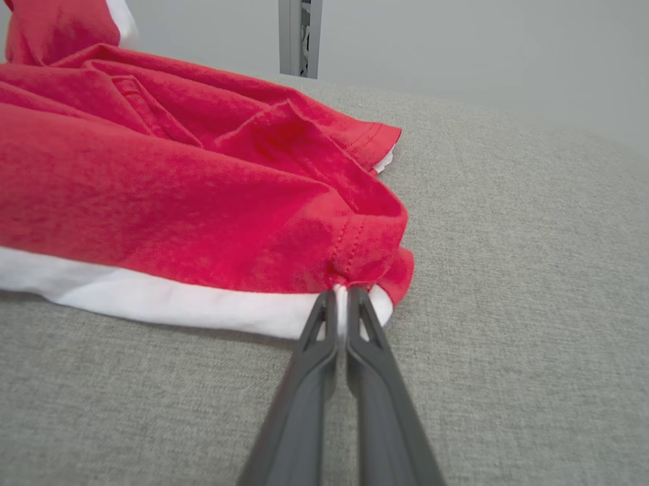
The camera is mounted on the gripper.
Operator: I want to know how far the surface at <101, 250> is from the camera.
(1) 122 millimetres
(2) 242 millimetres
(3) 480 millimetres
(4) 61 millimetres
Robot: (1) 122 millimetres
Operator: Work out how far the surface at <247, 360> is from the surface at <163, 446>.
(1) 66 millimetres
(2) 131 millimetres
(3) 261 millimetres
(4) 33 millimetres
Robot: (4) 33 millimetres
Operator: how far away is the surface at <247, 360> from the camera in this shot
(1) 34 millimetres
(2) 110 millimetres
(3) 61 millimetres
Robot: (2) 110 millimetres
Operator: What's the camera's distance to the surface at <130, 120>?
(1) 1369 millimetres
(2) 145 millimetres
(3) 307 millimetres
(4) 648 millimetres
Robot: (2) 145 millimetres
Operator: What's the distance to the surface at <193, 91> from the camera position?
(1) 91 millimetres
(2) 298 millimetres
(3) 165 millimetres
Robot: (3) 165 millimetres
